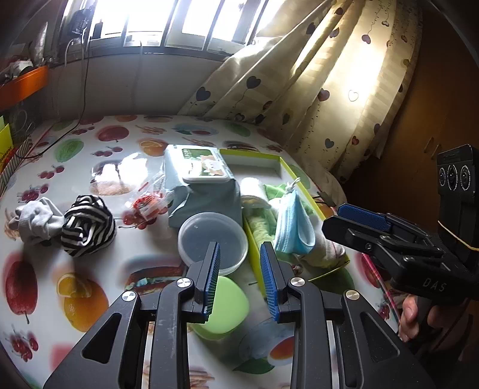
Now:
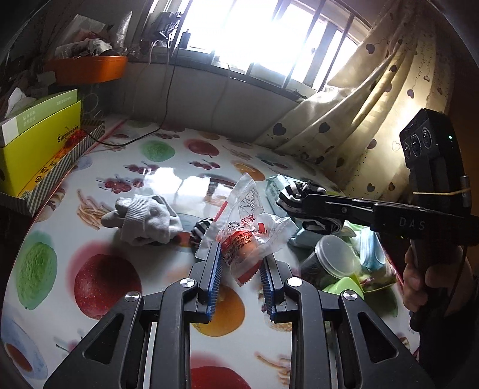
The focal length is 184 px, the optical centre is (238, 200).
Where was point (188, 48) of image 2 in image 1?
[102, 37]
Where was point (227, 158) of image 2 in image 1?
[135, 138]
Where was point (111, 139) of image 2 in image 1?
[34, 151]
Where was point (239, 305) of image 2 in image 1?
[104, 302]
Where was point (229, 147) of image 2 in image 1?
[143, 125]
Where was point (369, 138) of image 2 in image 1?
[317, 88]
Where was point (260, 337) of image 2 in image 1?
hidden
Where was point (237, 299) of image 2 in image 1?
[102, 295]
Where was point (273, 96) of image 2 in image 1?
[193, 61]
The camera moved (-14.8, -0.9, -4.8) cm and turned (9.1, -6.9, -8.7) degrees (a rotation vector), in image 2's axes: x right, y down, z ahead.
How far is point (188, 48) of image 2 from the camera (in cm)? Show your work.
Match in image 1: (102, 37)
Lens distortion: too large to triangulate
Estimated depth ≈ 45.2 cm
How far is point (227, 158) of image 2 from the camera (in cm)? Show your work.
Match in image 1: (135, 138)
Lens distortion: too large to triangulate
Estimated depth ≈ 46.2 cm
